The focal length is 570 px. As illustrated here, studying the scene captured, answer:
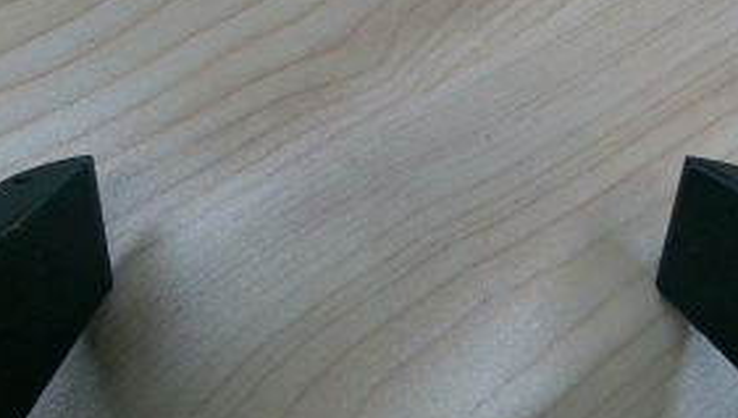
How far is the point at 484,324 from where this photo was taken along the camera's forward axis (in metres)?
0.132

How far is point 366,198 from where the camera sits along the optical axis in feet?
0.458

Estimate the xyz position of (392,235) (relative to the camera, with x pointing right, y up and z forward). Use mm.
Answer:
(5, -6, 137)

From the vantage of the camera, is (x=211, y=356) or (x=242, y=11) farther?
(x=242, y=11)

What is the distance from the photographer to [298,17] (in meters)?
0.155

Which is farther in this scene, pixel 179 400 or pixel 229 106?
pixel 229 106

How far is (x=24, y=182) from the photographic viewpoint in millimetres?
81

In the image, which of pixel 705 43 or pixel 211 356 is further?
pixel 705 43

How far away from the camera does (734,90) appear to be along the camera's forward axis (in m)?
0.158

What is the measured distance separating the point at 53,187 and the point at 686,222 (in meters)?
0.100

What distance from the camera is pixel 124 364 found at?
123 mm

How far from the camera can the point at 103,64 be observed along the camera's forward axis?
0.146m

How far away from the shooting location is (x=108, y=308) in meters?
0.126

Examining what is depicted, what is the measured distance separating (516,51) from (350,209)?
65mm

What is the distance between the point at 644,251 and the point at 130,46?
0.141 meters

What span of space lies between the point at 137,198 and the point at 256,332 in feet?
0.143

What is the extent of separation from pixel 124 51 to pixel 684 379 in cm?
15.8

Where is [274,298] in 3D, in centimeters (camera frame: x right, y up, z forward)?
(-2.2, -2.0, 13.0)

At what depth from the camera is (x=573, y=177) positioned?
0.478ft

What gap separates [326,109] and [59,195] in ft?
0.258

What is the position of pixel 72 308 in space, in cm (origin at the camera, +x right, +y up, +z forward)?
(-4.6, -1.5, 8.6)
